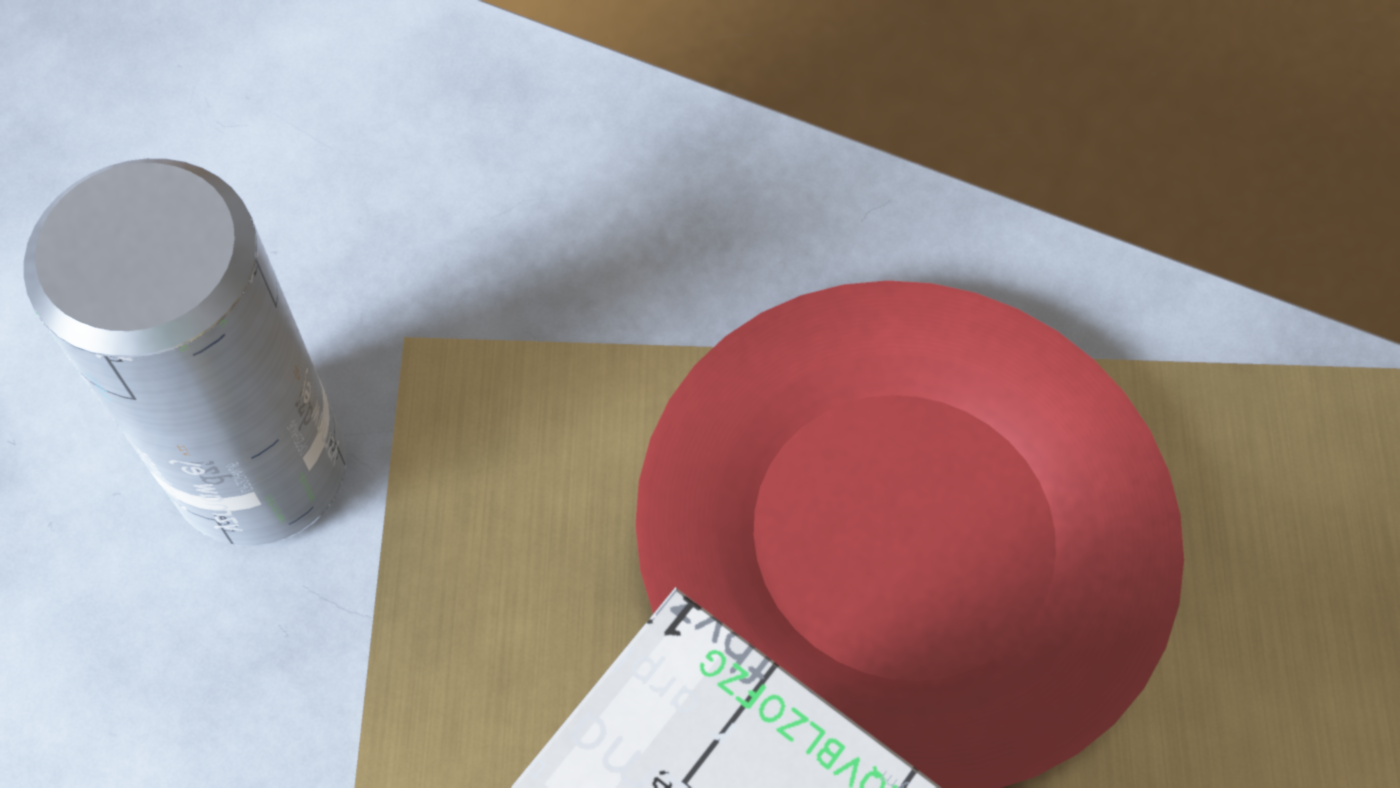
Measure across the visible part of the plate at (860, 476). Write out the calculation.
True span ≈ 16.1 cm
Edge pixels: (689, 373), (1161, 656)
Apparent span = √((1161 − 689)² + (656 − 373)²) = 550 px
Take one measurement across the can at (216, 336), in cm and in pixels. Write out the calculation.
True span ≈ 5.3 cm
Edge pixels: (109, 414), (281, 289)
Apparent span = √((281 − 109)² + (414 − 289)²) = 213 px
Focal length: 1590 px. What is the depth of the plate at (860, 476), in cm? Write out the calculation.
Distance from the camera = focal length × true span / apparent span = 1590 × 16.1 / 550 = 46.5 cm
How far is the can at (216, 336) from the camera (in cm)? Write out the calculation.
Distance from the camera = focal length × true span / apparent span = 1590 × 5.3 / 213 = 39.6 cm
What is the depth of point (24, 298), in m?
0.511
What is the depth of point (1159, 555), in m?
0.471
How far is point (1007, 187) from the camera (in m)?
1.386
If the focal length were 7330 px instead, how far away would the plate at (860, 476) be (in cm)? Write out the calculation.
Distance from the camera = focal length × true span / apparent span = 7330 × 16.1 / 550 = 214.6 cm
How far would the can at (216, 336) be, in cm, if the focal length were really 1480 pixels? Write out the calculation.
Distance from the camera = focal length × true span / apparent span = 1480 × 5.3 / 213 = 36.8 cm
